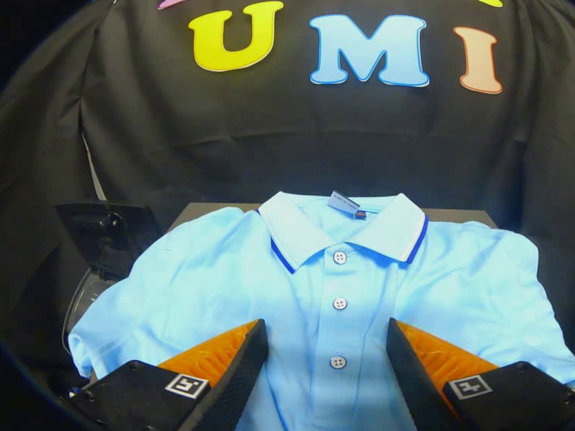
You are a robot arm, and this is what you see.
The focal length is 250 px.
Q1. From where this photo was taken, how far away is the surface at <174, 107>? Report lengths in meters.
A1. 0.732 m

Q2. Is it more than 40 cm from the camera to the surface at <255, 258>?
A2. no

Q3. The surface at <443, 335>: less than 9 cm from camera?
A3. no

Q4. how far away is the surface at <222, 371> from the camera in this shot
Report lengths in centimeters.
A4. 8.4 cm

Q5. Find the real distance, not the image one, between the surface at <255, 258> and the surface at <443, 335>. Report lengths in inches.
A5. 5.8 in

